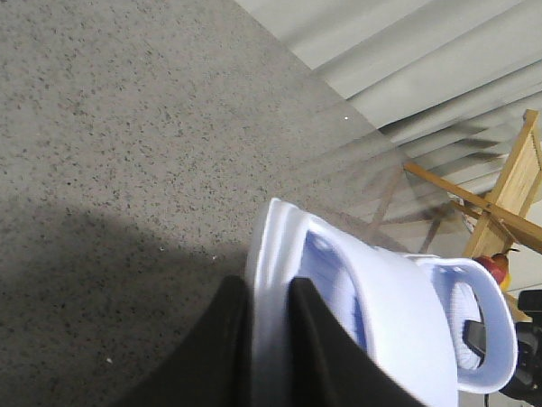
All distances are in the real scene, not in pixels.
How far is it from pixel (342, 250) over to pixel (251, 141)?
about 30.5 centimetres
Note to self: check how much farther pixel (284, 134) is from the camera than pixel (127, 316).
about 26.1 centimetres
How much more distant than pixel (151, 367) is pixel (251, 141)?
about 18.4 centimetres
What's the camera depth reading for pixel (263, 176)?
about 43.5 centimetres
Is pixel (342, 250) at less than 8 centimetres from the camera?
no
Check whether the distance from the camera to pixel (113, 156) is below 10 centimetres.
no
